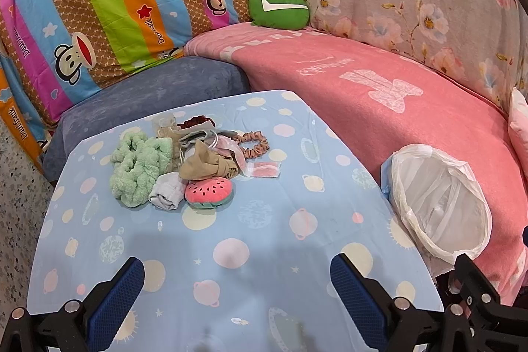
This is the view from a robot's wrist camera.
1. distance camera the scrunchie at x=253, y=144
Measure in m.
0.446m
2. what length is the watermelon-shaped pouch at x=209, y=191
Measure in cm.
7.5cm
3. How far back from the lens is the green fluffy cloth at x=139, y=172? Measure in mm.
350mm
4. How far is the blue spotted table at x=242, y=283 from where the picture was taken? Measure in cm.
27.3cm
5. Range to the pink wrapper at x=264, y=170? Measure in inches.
15.4in
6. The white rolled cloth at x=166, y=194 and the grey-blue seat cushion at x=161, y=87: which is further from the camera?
the grey-blue seat cushion
